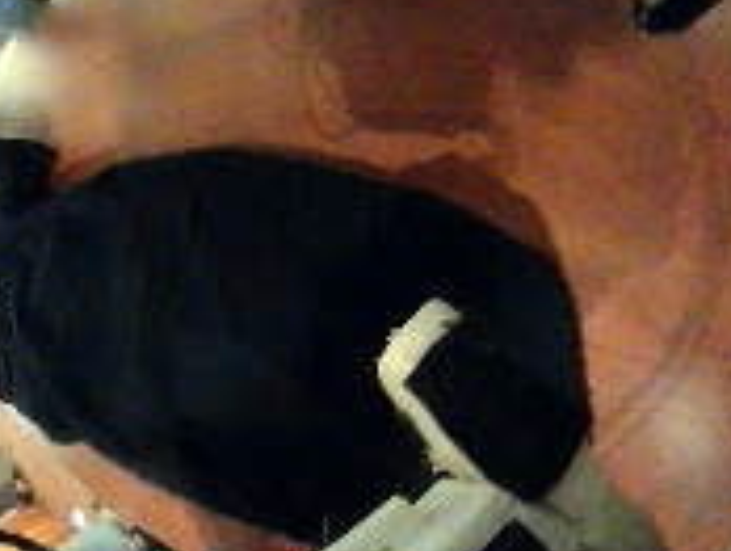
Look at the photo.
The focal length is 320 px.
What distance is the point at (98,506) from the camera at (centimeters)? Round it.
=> 36 centimetres
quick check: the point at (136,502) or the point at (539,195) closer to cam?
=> the point at (539,195)
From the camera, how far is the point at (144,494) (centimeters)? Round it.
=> 23 centimetres
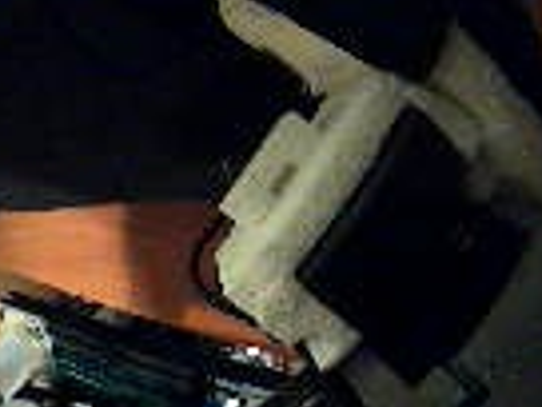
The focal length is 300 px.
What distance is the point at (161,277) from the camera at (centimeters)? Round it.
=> 28 centimetres
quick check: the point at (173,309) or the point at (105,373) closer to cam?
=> the point at (173,309)
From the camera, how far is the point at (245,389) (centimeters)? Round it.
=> 37 centimetres
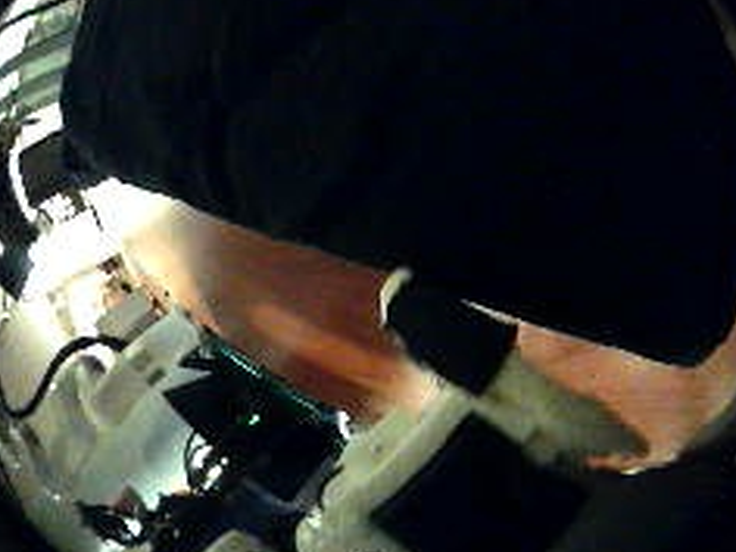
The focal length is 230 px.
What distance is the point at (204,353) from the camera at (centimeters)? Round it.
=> 49 centimetres
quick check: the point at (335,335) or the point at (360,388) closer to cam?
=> the point at (335,335)
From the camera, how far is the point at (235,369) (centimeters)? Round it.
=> 47 centimetres
